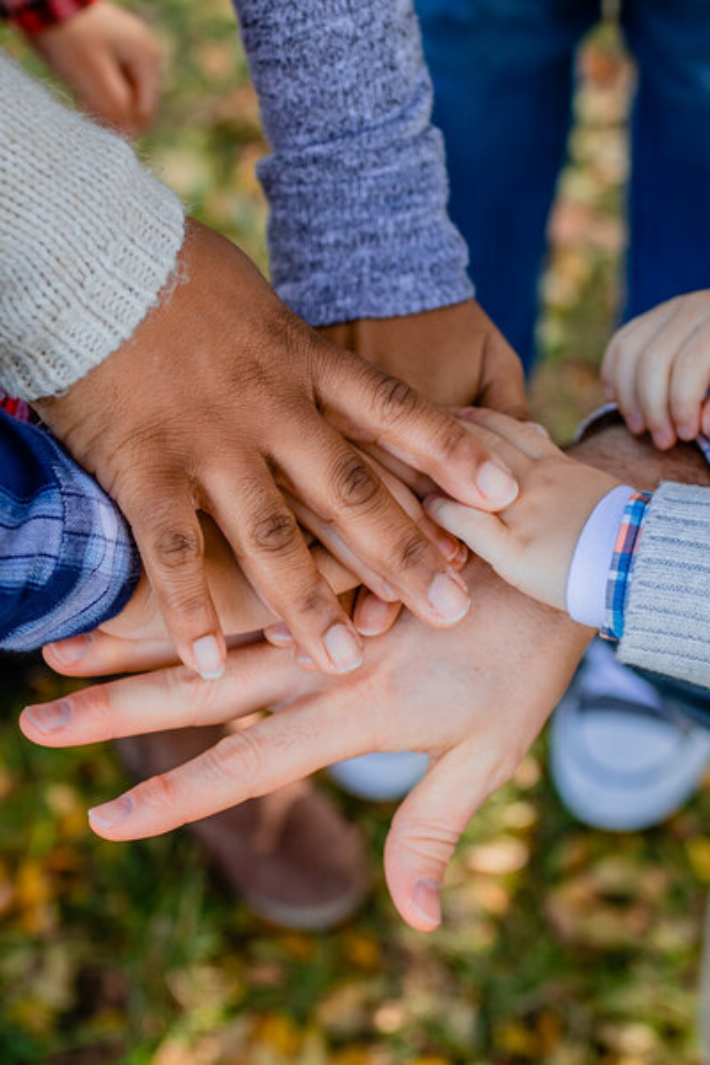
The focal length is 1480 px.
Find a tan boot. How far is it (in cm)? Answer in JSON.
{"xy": [270, 840], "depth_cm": 90.4}
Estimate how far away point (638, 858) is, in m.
0.930
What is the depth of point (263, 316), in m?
0.606
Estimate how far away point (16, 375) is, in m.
0.578
